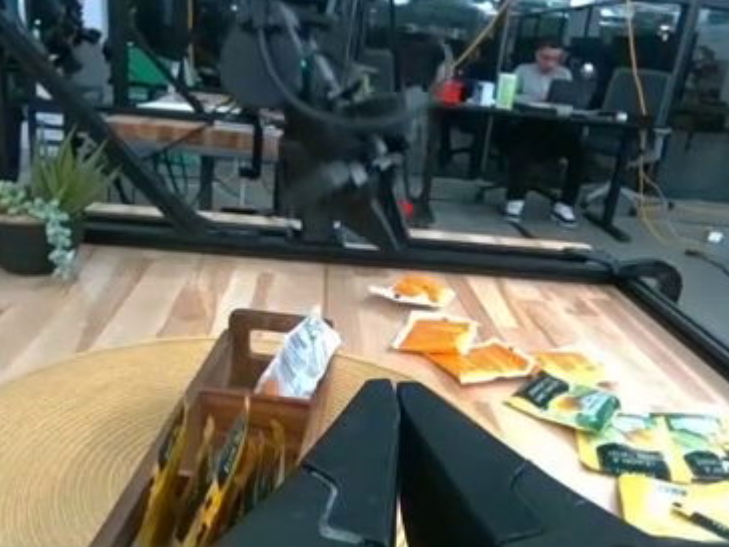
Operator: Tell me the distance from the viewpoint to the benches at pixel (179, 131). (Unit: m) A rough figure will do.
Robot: 1.64 metres from the camera.
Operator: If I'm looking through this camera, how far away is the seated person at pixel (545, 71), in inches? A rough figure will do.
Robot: The depth is 152 inches.
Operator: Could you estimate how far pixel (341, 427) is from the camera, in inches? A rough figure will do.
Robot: Roughly 3 inches.
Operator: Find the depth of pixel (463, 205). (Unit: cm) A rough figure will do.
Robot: That's 432 centimetres.
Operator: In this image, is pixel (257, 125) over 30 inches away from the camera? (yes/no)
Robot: yes
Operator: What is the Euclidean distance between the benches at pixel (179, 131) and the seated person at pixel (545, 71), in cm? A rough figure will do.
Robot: Roughly 280 centimetres in a straight line.
